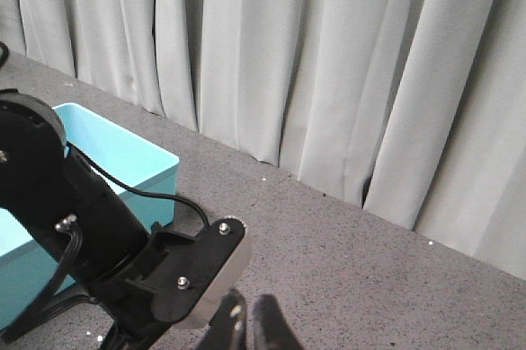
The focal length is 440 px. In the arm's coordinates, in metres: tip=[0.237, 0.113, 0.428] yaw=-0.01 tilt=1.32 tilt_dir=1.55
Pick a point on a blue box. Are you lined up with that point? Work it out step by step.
Blue box: at (4, 268)
Going straight down, the gripper lands: below the picture
Offset right in the picture ~ -0.218 m
Offset up in the picture ~ 0.238 m
Picture right, in the arm's axes = (cos(yaw), sin(yaw)) = (cos(-0.01), sin(-0.01)) = (1.000, -0.010)
Picture up, in the arm's axes = (-sin(yaw), cos(yaw)) = (0.010, 1.000)
Move = offset right * picture right + offset up * picture up = -0.218 * (1.000, -0.010) + 0.238 * (0.010, 1.000) = (-0.216, 0.240) m
New position = tip + move = (0.237, 0.113) + (-0.216, 0.240) = (0.021, 0.353) m
Distance to move = sqrt((-0.216)**2 + 0.240**2) = 0.323 m
Lined up (within 0.02 m)? 0.323 >= 0.02, so no
